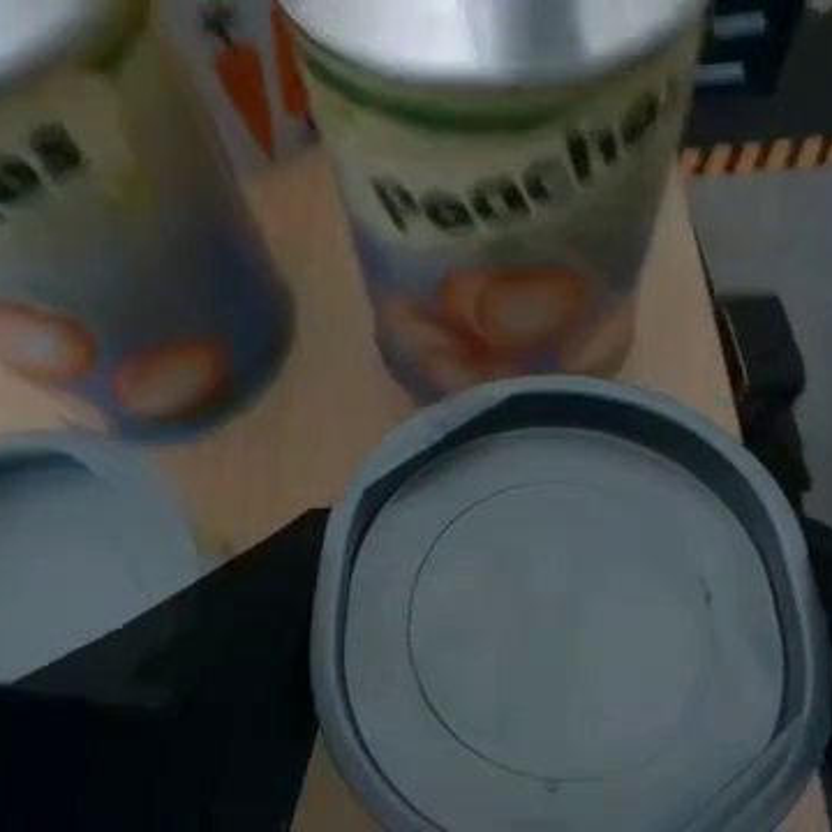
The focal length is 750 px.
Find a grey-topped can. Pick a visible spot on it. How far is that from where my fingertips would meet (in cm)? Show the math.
Where the fingertips would meet: pixel (566, 553), depth ~ 11.0 cm
Grey-topped can: pixel (572, 655), depth ~ 9.3 cm
Forward = object depth - fingertip depth = 9.3 - 11.0 = -1.7 cm
Right of the fingertips ~ -0.1 cm
Down from the fingertips ~ 1.0 cm
Total distance = sqrt(forward**2 + right**2 + down**2) = sqrt((-1.7)**2 + (-0.1)**2 + 1.0**2) = 2.0 cm
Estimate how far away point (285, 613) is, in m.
0.08
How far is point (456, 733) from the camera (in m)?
0.09
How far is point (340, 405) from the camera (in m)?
0.19
